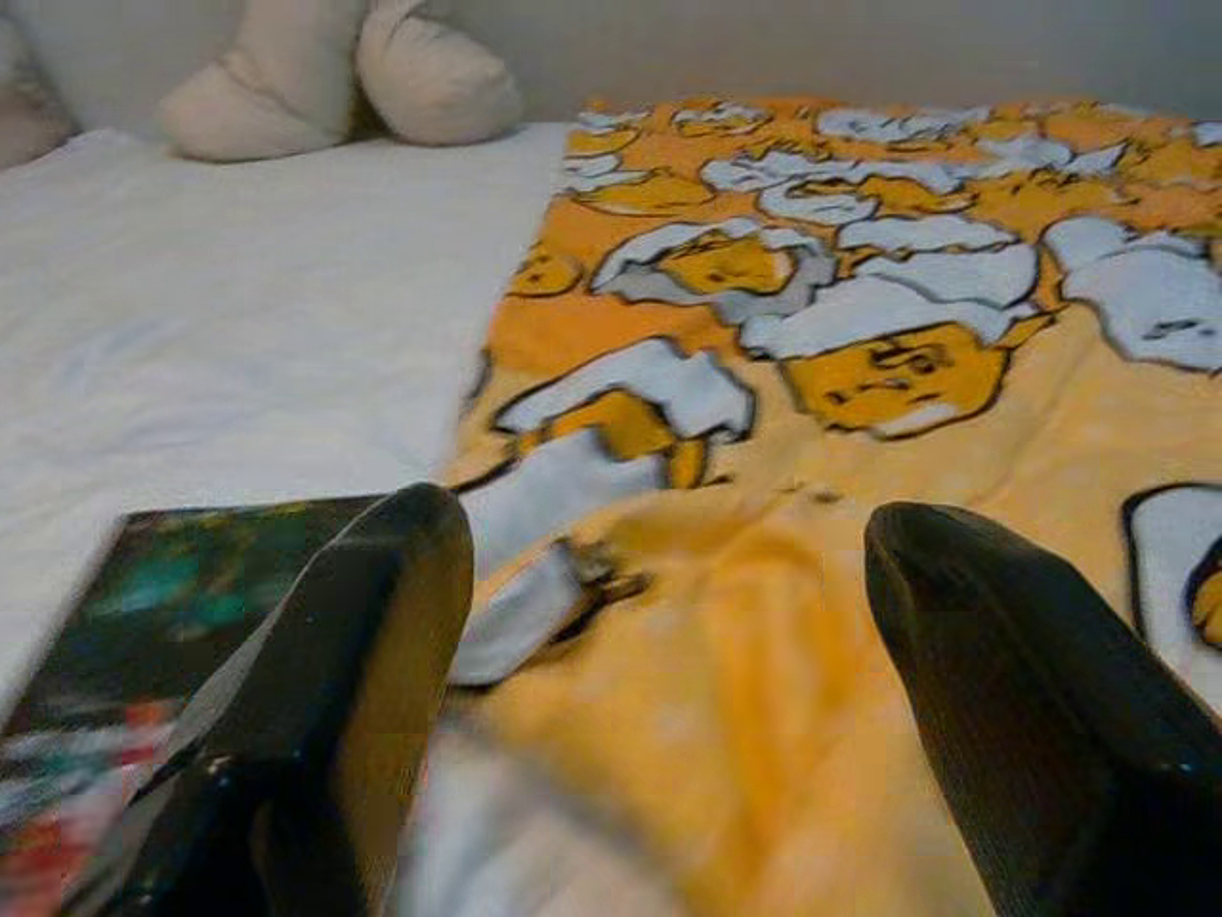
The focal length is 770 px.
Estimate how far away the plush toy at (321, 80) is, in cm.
104.8
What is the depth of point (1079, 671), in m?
0.06
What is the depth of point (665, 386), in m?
0.41
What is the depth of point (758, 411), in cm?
39.3
